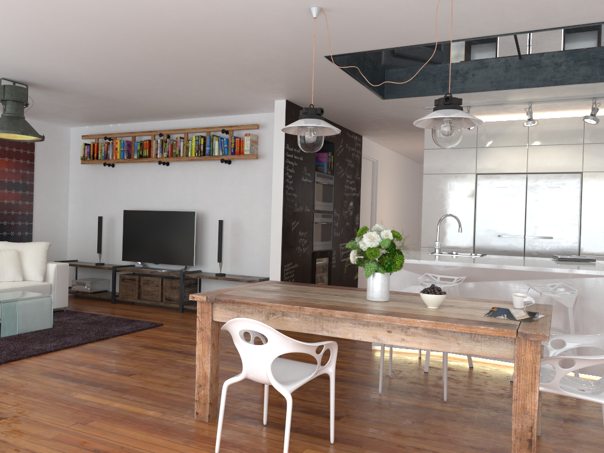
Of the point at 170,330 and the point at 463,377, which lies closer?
the point at 463,377

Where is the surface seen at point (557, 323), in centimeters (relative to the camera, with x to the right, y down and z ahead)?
(204, 78, 419)

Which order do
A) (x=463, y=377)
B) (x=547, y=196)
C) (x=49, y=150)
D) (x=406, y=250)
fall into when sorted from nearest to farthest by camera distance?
(x=406, y=250), (x=463, y=377), (x=547, y=196), (x=49, y=150)

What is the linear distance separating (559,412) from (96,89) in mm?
5108

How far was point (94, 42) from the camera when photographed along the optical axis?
4006mm

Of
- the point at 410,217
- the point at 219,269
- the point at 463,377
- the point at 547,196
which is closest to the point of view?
the point at 463,377

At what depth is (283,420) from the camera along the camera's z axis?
3087 millimetres

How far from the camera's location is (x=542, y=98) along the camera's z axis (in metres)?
5.32

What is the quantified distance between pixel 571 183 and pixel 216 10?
444 cm

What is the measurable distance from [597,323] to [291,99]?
11.8 ft

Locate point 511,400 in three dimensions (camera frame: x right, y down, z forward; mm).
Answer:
(1433, 1190, 3584)

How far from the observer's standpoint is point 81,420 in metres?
3.00

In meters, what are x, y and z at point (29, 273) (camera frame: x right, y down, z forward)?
(-3.12, 0.54, 5.98)

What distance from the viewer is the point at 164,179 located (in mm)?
7133

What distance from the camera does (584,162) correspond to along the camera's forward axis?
577 cm

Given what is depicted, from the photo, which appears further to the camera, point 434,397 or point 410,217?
point 410,217

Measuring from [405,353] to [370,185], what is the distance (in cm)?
422

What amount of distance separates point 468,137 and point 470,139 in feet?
0.12

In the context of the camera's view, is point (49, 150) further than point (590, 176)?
Yes

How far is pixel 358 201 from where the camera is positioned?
308 inches

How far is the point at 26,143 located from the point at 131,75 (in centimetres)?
326

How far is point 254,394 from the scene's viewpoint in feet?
11.6

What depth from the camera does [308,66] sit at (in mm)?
4480
